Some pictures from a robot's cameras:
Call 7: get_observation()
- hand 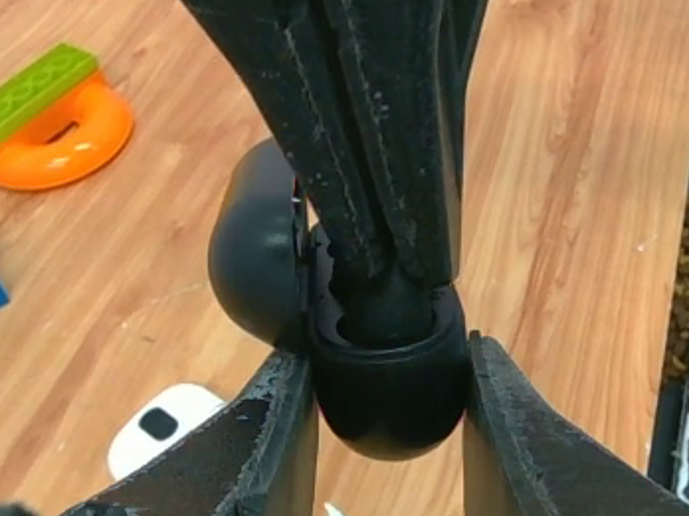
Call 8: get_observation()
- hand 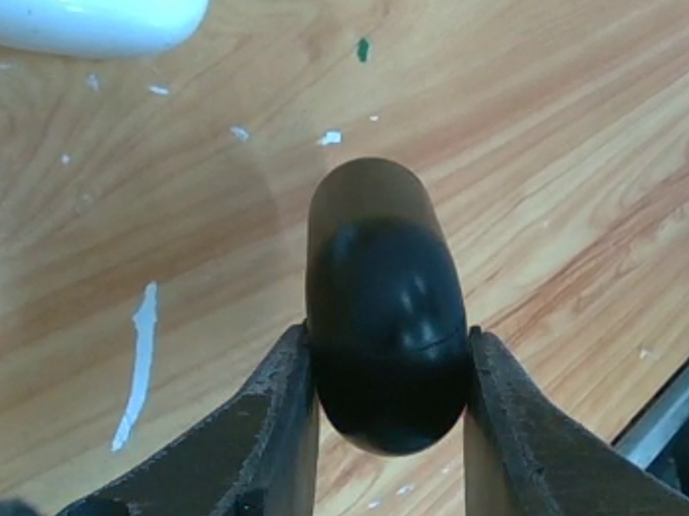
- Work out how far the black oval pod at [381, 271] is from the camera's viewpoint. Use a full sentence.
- The depth of the black oval pod at [381, 271] is 124 mm.
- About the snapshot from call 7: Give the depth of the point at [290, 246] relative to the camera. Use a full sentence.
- Looking through the camera, the point at [290, 246] is about 123 mm away.
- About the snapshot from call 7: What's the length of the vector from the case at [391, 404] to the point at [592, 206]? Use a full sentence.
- The segment joining the case at [391, 404] and the point at [592, 206] has a length of 362 mm.
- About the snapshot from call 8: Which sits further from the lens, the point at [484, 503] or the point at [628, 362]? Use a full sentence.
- In terms of distance to the camera, between the point at [628, 362] and the point at [484, 503] the larger belongs to the point at [628, 362].
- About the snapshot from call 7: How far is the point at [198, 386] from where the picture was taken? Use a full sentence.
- The estimated depth of the point at [198, 386] from the camera is 386 mm.
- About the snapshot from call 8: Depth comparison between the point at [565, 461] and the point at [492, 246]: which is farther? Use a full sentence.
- Of the point at [565, 461] and the point at [492, 246], the camera is farther from the point at [492, 246].
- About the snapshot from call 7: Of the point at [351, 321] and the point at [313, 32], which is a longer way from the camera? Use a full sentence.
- Between the point at [313, 32] and the point at [351, 321], the one that lies farther from the camera is the point at [351, 321].
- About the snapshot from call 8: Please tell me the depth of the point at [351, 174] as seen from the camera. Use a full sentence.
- The point at [351, 174] appears at a camera distance of 156 mm.
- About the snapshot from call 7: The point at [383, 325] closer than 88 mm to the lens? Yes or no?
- No
